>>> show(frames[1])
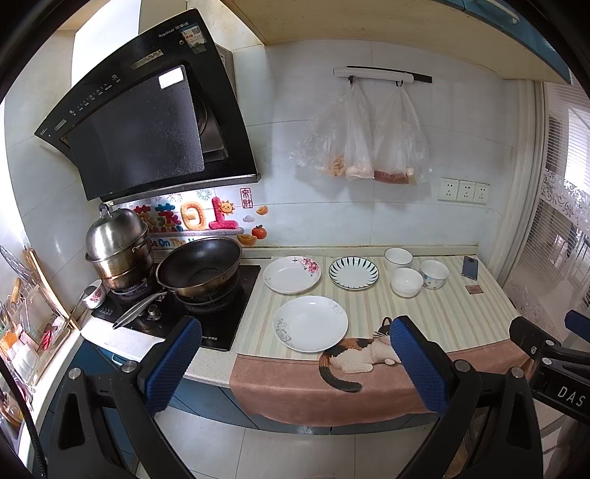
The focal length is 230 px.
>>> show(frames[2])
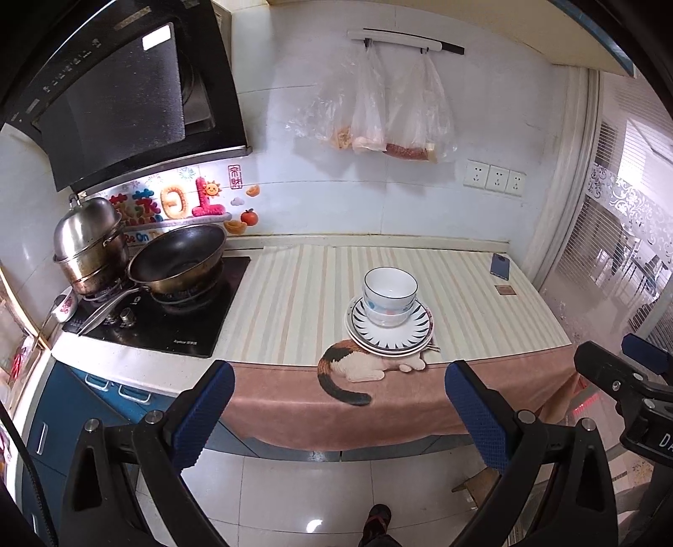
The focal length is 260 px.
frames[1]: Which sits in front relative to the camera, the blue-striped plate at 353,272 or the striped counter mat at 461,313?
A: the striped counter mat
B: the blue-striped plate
A: the striped counter mat

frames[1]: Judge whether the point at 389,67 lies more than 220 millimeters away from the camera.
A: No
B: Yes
B: Yes

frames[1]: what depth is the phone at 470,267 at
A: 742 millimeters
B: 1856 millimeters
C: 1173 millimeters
A: 742 millimeters

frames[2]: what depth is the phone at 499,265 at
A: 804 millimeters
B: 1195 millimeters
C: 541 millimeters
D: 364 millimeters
A: 804 millimeters

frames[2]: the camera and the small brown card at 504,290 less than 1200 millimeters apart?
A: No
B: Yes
B: Yes

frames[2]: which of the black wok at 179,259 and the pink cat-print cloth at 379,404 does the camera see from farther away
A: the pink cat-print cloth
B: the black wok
B: the black wok

